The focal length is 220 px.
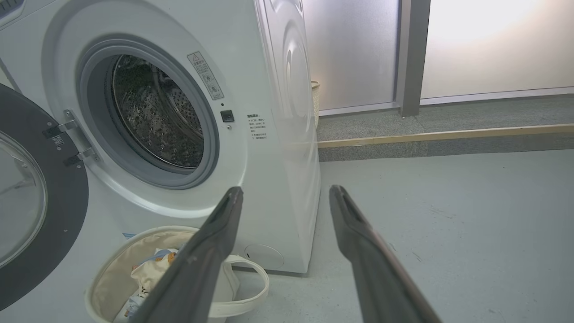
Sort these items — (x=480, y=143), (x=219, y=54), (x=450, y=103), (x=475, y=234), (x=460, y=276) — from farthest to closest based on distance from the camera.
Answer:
1. (x=450, y=103)
2. (x=480, y=143)
3. (x=475, y=234)
4. (x=460, y=276)
5. (x=219, y=54)

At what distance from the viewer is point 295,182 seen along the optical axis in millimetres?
516

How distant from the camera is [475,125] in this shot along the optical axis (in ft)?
3.248

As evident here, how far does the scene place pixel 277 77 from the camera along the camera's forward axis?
39.6 centimetres

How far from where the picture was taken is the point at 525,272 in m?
0.522

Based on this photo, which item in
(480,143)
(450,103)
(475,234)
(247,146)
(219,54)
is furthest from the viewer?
(450,103)

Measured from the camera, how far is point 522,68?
1.070 meters

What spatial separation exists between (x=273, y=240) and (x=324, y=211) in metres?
0.345

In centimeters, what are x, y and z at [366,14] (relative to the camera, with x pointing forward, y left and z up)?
(111.4, -41.4, 74.1)

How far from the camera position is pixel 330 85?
1.323 m

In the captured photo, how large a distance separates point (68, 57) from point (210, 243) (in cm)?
59.5

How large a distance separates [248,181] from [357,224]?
402mm

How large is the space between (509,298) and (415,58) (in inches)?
39.49

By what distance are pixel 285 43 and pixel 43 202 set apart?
62.2cm

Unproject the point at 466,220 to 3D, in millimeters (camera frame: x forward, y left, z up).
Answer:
(702, -590, -199)

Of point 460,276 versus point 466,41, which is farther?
point 466,41

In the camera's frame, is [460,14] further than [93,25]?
Yes

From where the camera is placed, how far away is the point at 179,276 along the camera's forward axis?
0.207 feet

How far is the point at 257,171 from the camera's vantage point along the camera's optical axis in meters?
0.452

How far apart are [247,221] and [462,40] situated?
52.79 inches

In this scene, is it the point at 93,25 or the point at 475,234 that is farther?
the point at 475,234

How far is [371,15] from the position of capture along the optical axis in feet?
3.648

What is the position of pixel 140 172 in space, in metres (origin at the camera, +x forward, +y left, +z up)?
(0.569, 0.375, -0.034)
